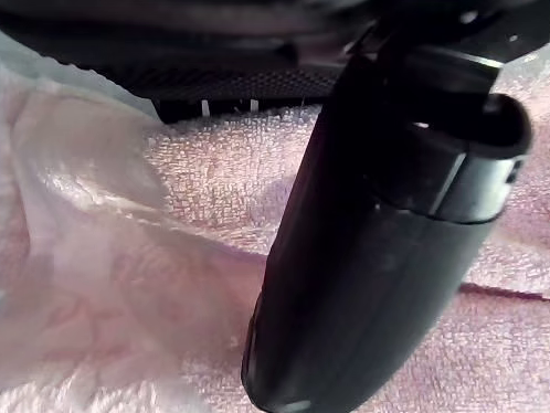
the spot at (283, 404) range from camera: 7 centimetres
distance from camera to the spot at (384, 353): 6 centimetres
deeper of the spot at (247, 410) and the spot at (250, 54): the spot at (247, 410)
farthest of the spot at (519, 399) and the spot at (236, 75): the spot at (519, 399)
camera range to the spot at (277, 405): 8 centimetres
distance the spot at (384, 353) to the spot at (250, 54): 6 centimetres
